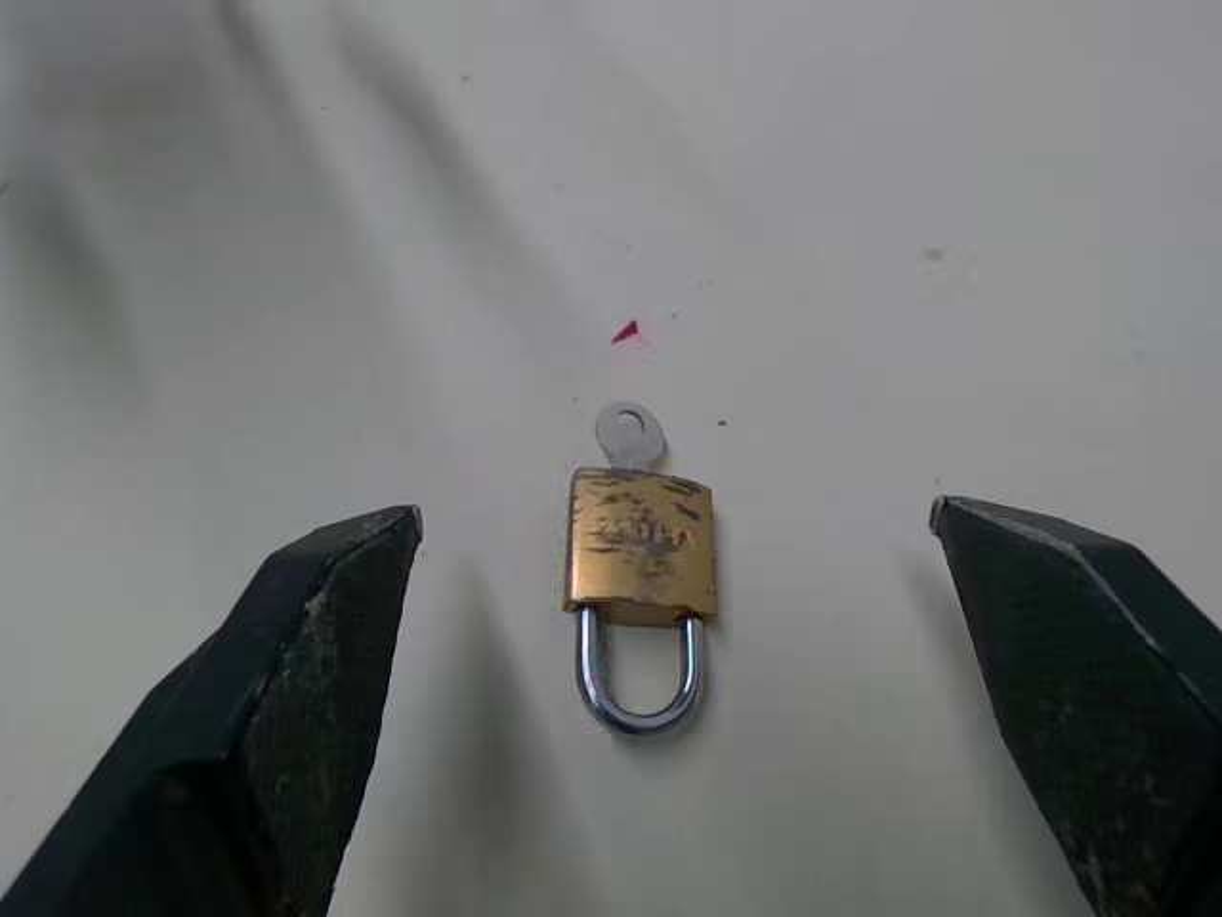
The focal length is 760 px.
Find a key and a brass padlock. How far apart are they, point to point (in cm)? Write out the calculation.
Key: at (627, 432), depth ≈ 14.7 cm
Brass padlock: at (642, 545), depth ≈ 12.7 cm
Gap across the image ≈ 2.0 cm
Depth gap = 14.7 − 12.7 = 2.0 cm
Straight-line distance = √(gap across the image² + depth gap²) = √(2.0² + 2.0²) = 2.8 cm
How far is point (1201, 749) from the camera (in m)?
0.058
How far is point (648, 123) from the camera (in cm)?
19.0
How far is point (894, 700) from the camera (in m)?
0.122
